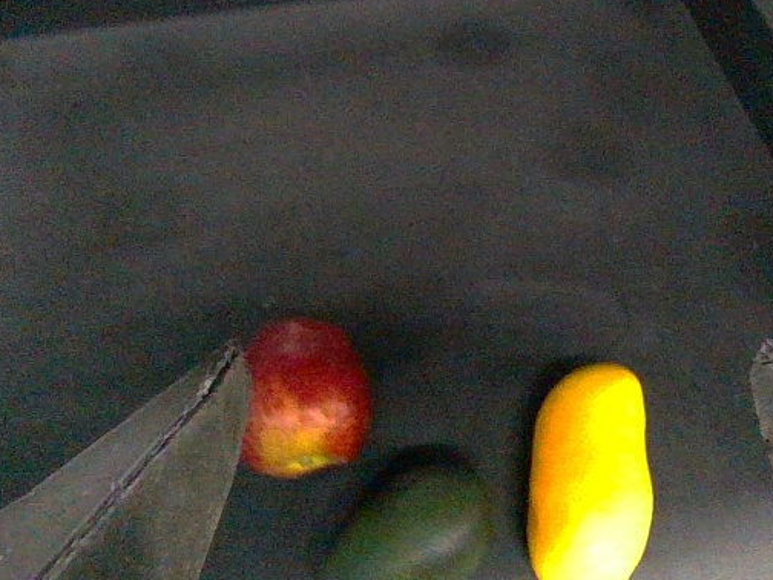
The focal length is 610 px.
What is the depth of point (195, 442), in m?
0.081
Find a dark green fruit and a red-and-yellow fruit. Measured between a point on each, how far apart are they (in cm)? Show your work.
Dark green fruit: at (408, 528), depth ~ 29.7 cm
Red-and-yellow fruit: at (304, 396), depth ~ 30.9 cm
Difference across the image ~ 8.1 cm
Depth difference = 30.9 - 29.7 = 1.2 cm
Total distance = sqrt(difference across the image**2 + depth difference**2) = sqrt(8.1**2 + 1.2**2) = 8.2 cm
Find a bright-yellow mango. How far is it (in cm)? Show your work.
Pixel: (591, 474)
Edges: (529, 471), (649, 471)
Span in the image = 649 - 529 = 120 px
Physical span ~ 6.2 cm
Depth = focal length * physical span / span in the image = 610 * 6.2 / 120 = 31.5 cm
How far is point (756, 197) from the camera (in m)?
0.457
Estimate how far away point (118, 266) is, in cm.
43.4
